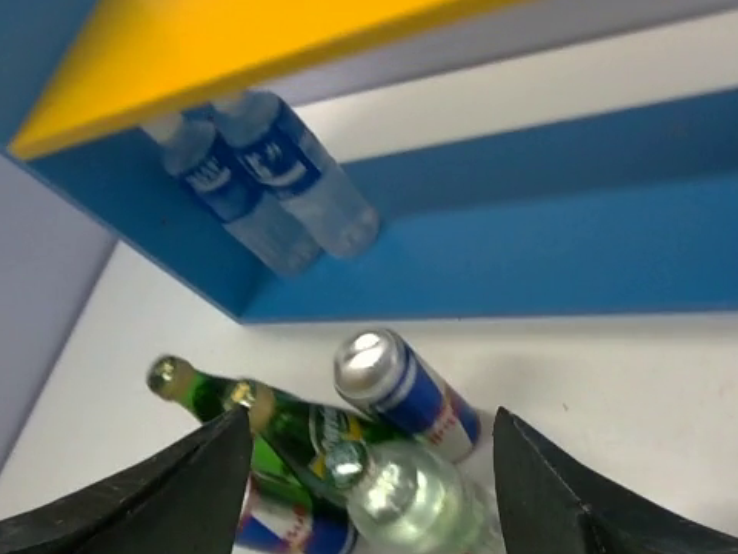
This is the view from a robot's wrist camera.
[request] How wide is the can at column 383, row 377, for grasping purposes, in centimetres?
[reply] Close to 4.3 cm.
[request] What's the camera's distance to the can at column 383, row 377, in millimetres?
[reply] About 361 mm from the camera.
